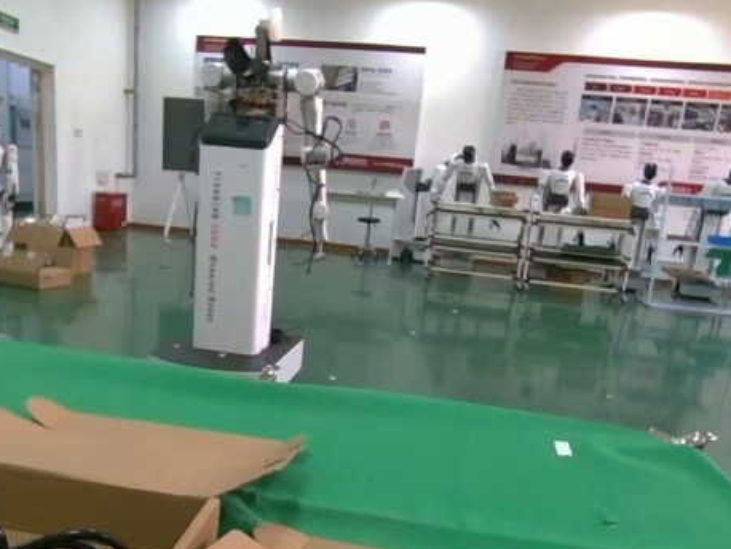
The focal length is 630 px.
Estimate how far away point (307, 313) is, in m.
4.537
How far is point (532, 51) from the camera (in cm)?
606.2
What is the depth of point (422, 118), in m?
6.343
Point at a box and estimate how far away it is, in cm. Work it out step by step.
Pixel: (605, 206)
Edges: (590, 203), (630, 208)
Span in pixels = sqrt((630 - 590)**2 + (208 - 203)**2) = 40 px
Real span ~ 34.8 cm
Distance = focal length * real span / span in pixels = 630 * 34.8 / 40 = 548.1 cm
